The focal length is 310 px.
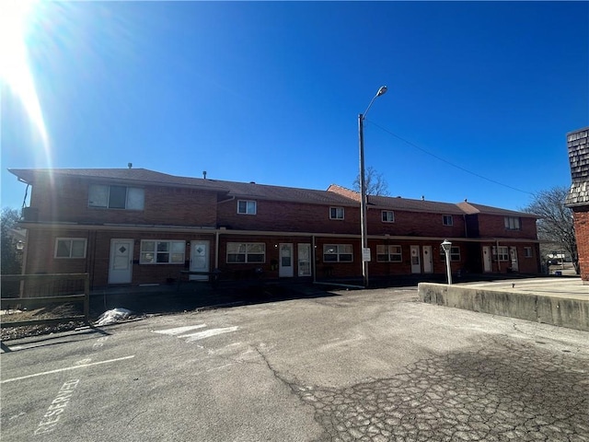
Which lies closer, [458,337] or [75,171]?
[458,337]

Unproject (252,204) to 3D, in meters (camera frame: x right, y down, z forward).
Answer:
(-2.78, -1.07, 20.55)

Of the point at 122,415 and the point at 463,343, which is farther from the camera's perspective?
the point at 463,343

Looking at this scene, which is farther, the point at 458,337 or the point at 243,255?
the point at 243,255

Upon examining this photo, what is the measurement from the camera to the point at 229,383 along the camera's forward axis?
4.16 meters

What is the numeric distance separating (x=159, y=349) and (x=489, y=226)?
1188 inches

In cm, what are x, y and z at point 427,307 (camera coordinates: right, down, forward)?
(405, 262, 945)

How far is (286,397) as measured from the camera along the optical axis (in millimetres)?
3664

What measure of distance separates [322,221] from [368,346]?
57.6 feet

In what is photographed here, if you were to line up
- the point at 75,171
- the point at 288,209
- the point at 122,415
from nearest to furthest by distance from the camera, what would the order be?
1. the point at 122,415
2. the point at 75,171
3. the point at 288,209

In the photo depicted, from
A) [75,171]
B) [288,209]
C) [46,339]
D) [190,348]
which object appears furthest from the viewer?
[288,209]

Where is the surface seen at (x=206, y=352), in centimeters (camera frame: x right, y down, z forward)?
(-160, 239, 565)

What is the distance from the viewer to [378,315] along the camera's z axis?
27.5 feet

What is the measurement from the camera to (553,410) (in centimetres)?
314

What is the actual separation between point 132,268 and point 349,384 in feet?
49.2

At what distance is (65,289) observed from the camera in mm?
13461

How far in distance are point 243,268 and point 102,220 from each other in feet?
26.0

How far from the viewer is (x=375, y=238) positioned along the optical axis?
23078 mm

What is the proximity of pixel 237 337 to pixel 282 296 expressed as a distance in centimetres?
673

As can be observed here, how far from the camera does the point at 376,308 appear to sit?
944cm

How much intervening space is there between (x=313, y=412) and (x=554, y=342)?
493 cm

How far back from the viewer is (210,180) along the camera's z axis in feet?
73.8

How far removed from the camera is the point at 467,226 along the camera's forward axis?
2870cm
